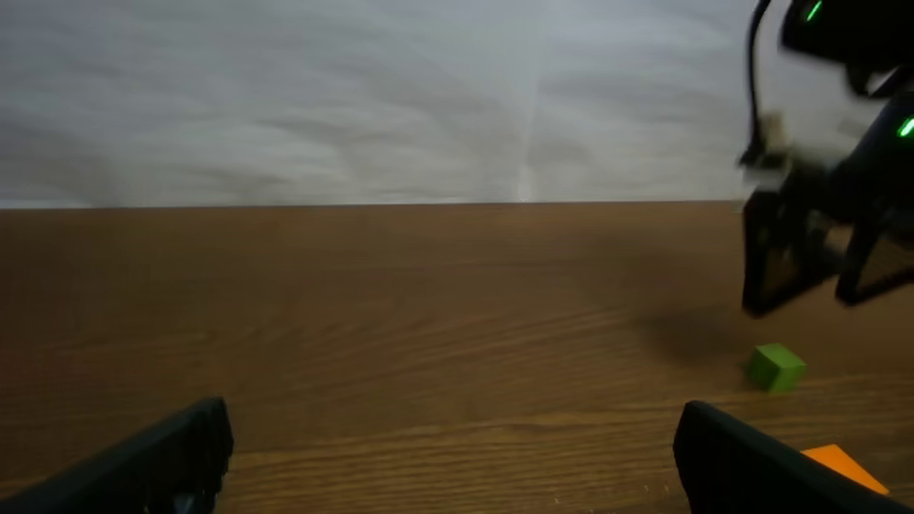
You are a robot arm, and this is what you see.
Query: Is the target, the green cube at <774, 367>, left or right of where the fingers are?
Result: That's right.
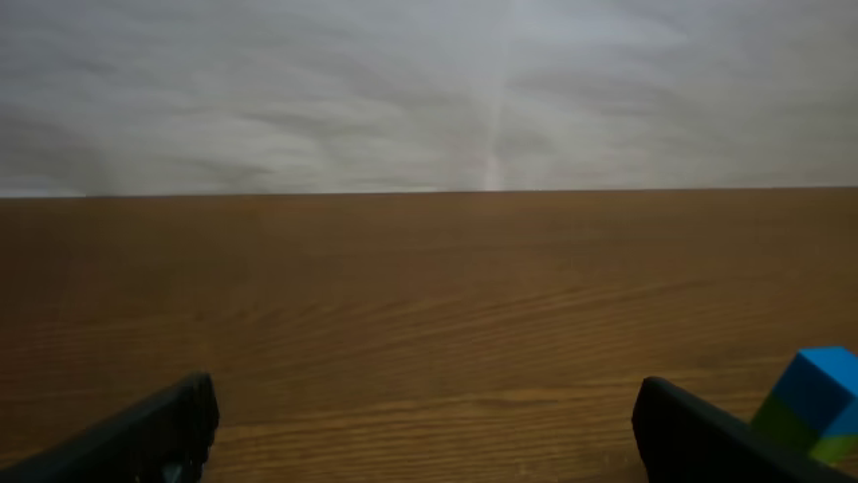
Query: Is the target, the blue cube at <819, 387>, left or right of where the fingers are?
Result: That's right.
